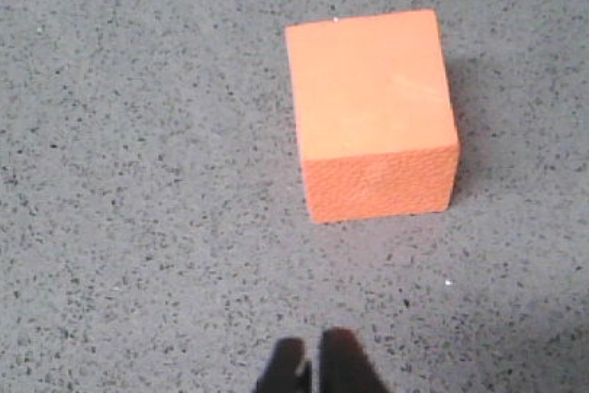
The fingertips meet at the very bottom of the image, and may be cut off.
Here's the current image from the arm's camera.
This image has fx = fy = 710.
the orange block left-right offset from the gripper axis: Right by 1.8 cm.
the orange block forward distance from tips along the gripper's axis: 16.1 cm.
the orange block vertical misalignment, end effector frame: Up by 0.8 cm.
